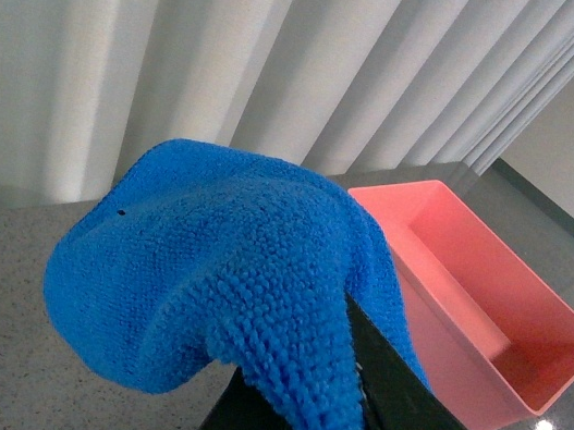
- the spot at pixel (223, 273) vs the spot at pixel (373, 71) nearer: spot at pixel (223, 273)
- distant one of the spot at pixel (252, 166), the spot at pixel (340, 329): spot at pixel (252, 166)
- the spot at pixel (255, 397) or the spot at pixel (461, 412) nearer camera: spot at pixel (255, 397)
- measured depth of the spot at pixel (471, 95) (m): 0.878
